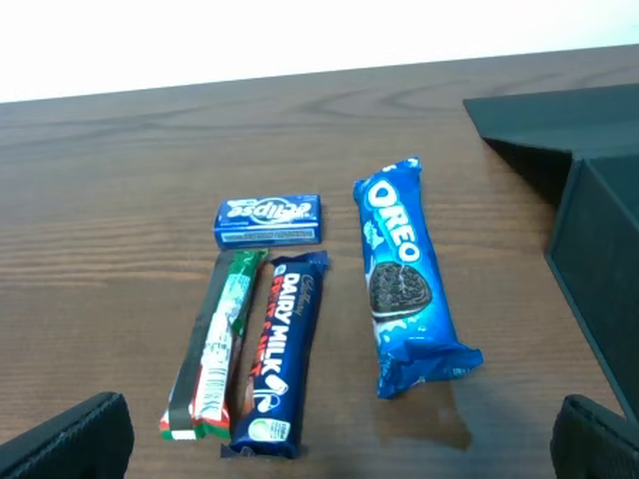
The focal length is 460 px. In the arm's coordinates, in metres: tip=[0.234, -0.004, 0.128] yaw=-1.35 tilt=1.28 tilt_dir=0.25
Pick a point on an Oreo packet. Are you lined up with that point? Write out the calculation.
Oreo packet: pixel (424, 354)
Going straight down, the gripper lands: below the image
Error right in the image: about 0.035 m
Error up in the image: about 0.087 m
Image right, in the arm's axes = (cos(yaw), sin(yaw)) = (cos(-1.35), sin(-1.35)) = (0.219, -0.976)
Image up, in the arm's axes = (-sin(yaw), cos(yaw)) = (0.976, 0.219)
Move = error right * image right + error up * image up = 0.035 * (0.219, -0.976) + 0.087 * (0.976, 0.219) = (0.093, -0.015) m
Target = tip + move = (0.234, -0.004) + (0.093, -0.015) = (0.327, -0.019) m
Length of the move = sqrt(0.093^2 + (-0.015)^2) = 0.094 m
Lined up (within 0.02 m)? 0.094 >= 0.02, so no
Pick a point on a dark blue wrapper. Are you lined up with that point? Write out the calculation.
Dark blue wrapper: pixel (269, 425)
Going straight down, the gripper lands: below the image
Error right in the image: about -0.042 m
Error up in the image: about 0.062 m
Image right, in the arm's axes = (cos(yaw), sin(yaw)) = (cos(-1.35), sin(-1.35)) = (0.219, -0.976)
Image up, in the arm's axes = (-sin(yaw), cos(yaw)) = (0.976, 0.219)
Move = error right * image right + error up * image up = -0.042 * (0.219, -0.976) + 0.062 * (0.976, 0.219) = (0.051, 0.055) m
Target = tip + move = (0.234, -0.004) + (0.051, 0.055) = (0.285, 0.051) m
Length of the move = sqrt(0.051^2 + 0.055^2) = 0.075 m
Lined up (within 0.02 m)? 0.075 >= 0.02, so no
